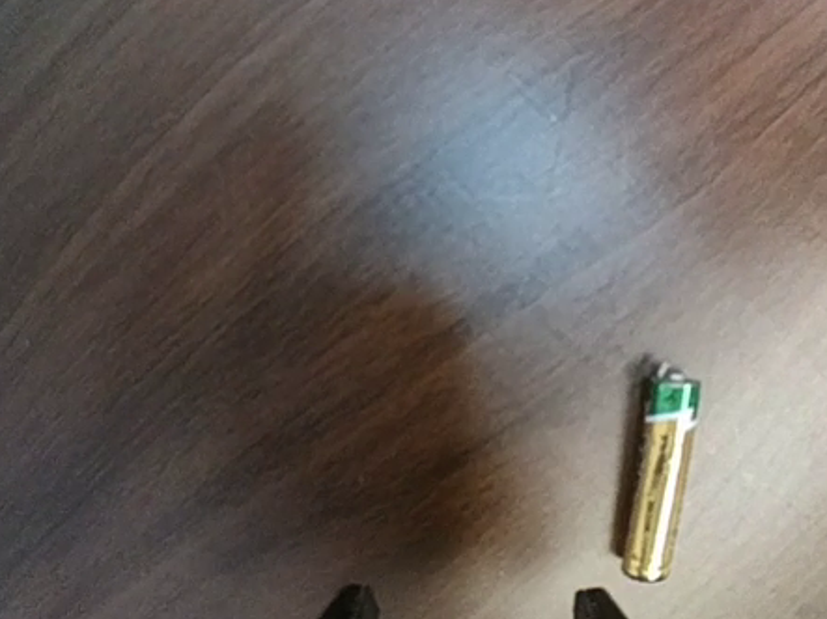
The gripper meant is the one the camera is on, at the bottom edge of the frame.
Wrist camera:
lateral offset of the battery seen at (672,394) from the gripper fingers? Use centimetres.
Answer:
right 3.8 centimetres
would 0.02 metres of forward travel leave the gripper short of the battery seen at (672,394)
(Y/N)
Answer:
Y
